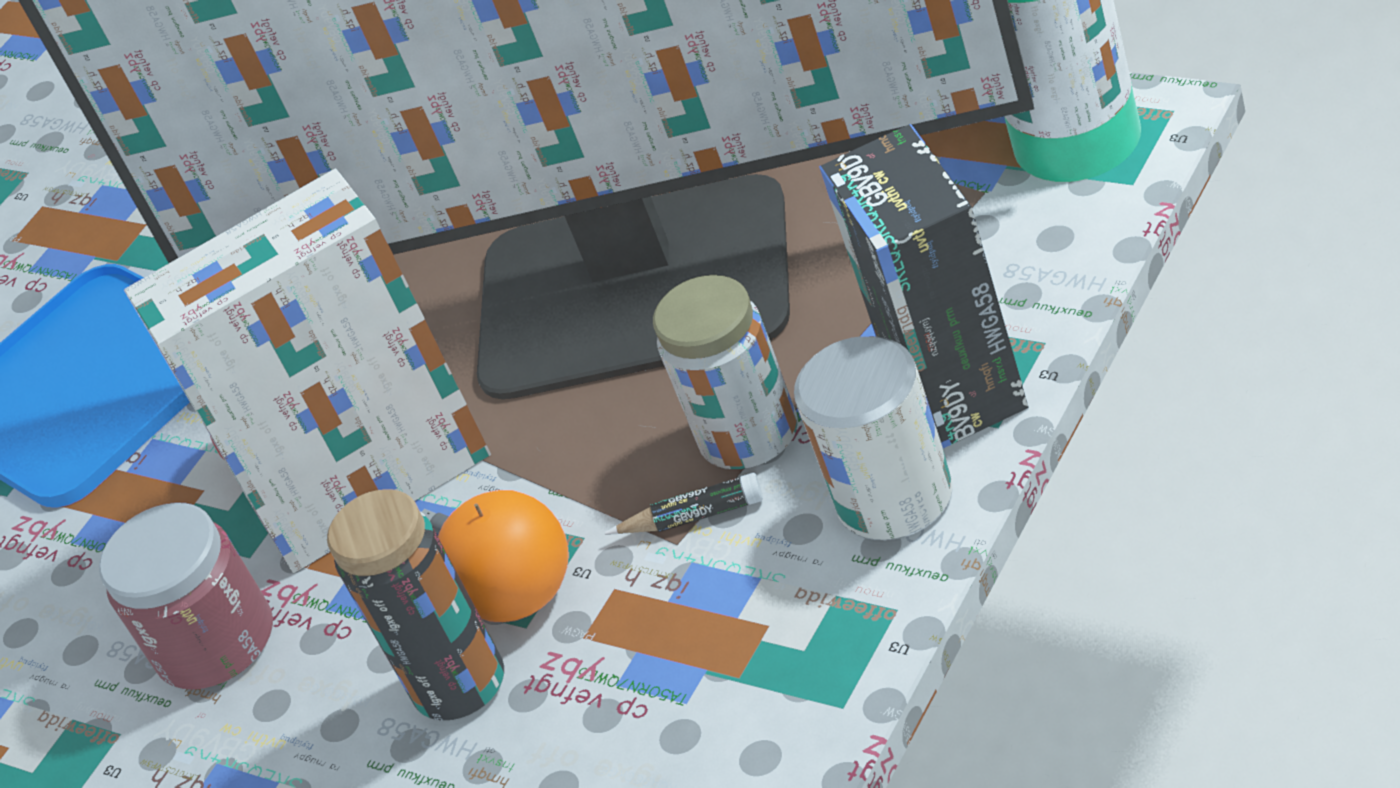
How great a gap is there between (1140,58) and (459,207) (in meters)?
1.27

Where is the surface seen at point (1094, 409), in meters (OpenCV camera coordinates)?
(0.373, 0.015, 2.552)

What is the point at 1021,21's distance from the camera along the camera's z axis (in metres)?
1.73

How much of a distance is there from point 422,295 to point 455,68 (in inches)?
9.79

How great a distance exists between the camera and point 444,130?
1.76 meters

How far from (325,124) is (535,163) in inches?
5.50

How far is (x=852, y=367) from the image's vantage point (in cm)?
159.8

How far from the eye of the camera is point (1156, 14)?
2.93 m

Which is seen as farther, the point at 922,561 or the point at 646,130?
the point at 646,130

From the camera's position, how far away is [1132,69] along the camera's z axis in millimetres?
2880

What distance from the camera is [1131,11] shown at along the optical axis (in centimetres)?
294.9

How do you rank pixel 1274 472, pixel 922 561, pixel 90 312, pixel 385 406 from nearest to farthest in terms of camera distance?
pixel 922 561, pixel 385 406, pixel 90 312, pixel 1274 472

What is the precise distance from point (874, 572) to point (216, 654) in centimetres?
41.8

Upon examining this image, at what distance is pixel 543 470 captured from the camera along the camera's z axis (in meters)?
1.77

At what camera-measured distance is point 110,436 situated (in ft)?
6.29

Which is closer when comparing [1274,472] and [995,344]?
[995,344]

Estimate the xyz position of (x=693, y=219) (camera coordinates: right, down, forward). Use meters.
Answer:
(-0.005, -0.122, 1.890)
